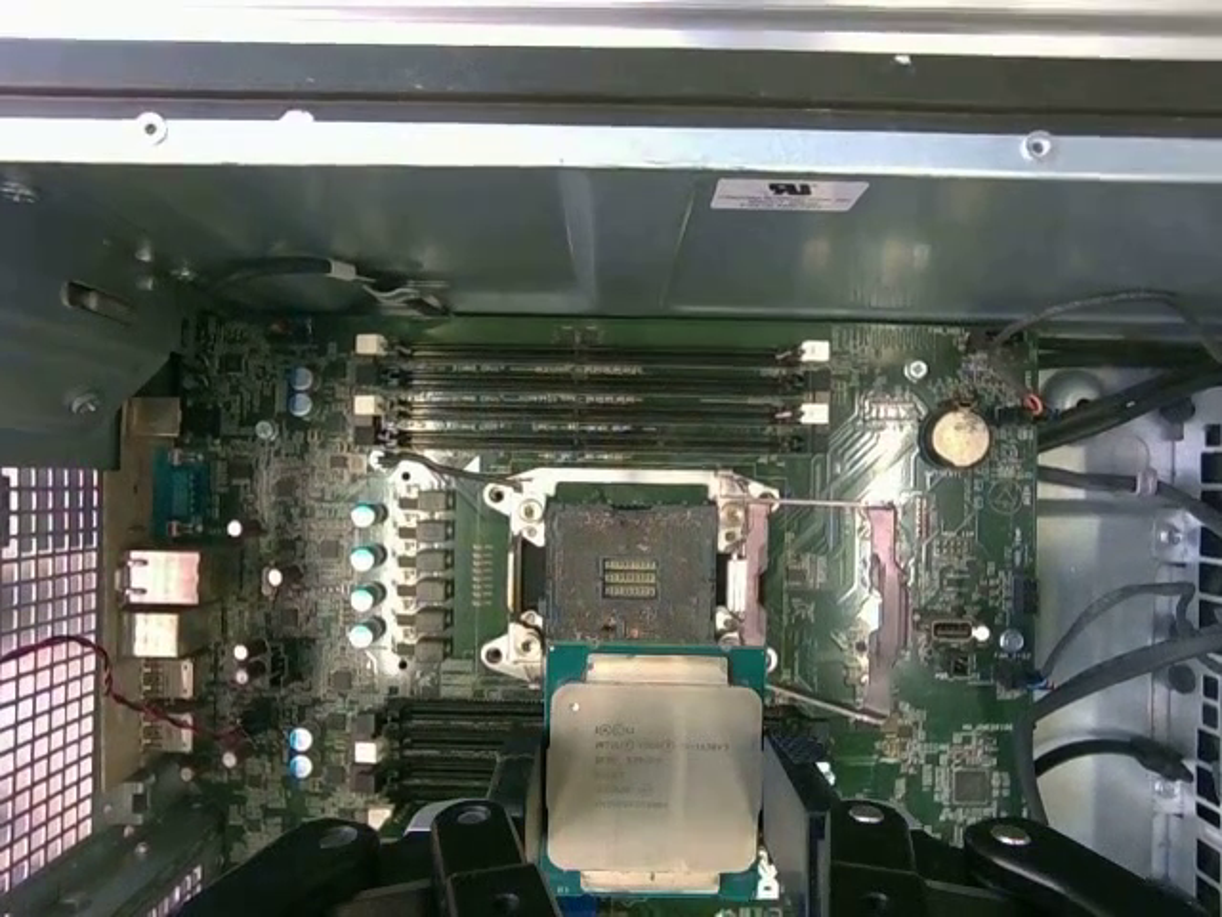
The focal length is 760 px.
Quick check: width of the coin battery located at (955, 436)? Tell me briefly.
2.4 cm wide.
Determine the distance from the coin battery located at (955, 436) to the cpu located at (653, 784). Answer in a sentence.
The distance is about 17.3 cm.
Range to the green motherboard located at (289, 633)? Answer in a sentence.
I'd say 26.7 cm.
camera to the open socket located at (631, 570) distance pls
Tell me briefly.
26.4 cm.
